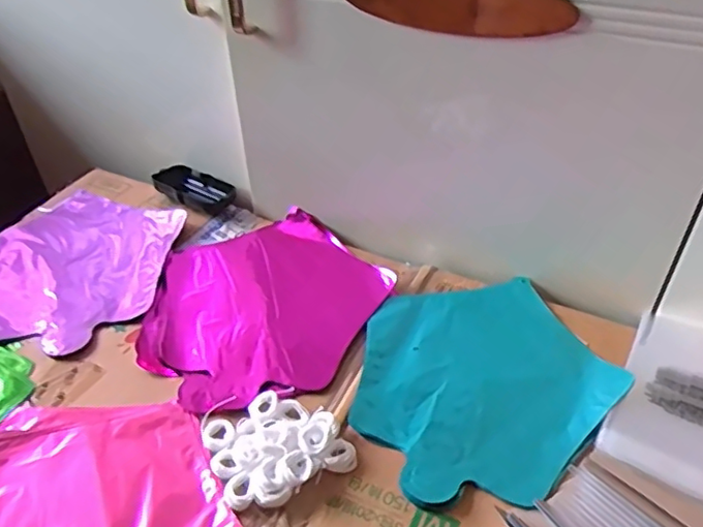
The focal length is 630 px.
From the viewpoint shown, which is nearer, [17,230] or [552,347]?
[552,347]

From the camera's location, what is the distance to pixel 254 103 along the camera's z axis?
68.0 centimetres

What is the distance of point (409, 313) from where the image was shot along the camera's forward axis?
2.053ft

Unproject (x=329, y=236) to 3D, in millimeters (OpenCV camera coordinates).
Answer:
(-25, -31, 715)

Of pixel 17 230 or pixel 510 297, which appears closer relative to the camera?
pixel 510 297

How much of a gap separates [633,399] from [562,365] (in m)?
0.06

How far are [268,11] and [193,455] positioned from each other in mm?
409

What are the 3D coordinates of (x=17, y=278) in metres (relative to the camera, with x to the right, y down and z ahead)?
(-0.362, 0.016, 0.676)

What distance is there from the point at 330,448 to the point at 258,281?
0.758 ft

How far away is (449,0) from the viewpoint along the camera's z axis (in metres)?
0.52

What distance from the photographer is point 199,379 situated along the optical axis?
0.57 m

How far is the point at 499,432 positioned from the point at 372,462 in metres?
0.11

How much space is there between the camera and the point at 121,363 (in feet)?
1.91

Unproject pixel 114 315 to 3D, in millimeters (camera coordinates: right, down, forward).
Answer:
(-237, 52, 625)

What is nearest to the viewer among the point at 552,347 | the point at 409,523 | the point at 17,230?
the point at 409,523

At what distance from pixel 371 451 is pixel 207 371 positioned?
0.557ft

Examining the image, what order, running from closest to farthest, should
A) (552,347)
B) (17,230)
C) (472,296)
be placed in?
1. (552,347)
2. (472,296)
3. (17,230)

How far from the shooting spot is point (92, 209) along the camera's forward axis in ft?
2.51

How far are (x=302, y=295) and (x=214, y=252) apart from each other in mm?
126

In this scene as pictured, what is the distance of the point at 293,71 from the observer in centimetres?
64.8

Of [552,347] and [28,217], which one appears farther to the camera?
[28,217]

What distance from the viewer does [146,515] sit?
469 millimetres

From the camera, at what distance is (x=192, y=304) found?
0.64 meters
